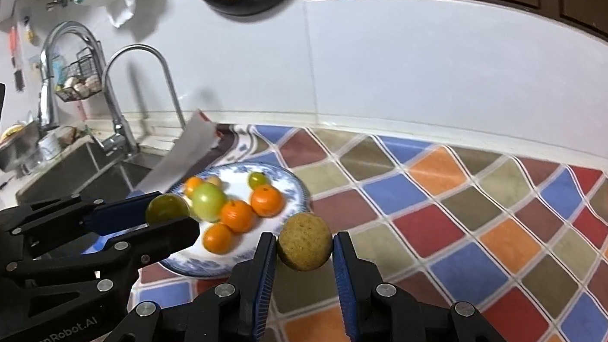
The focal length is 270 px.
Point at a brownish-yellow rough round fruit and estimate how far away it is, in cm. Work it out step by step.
Pixel: (304, 241)
Endpoints: (277, 241), (332, 241)
Apparent size = 332 - 277 = 55 px
Real size ≈ 2.4 cm
Distance from the camera = focal length · real size / apparent size = 270 · 2.4 / 55 = 11.8 cm
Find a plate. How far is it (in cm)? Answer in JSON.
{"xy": [296, 188], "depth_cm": 35.0}
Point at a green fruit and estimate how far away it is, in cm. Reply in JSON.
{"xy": [166, 208], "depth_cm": 14.0}
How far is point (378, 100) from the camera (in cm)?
37.5
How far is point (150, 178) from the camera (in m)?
0.394
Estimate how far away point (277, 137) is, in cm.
44.5
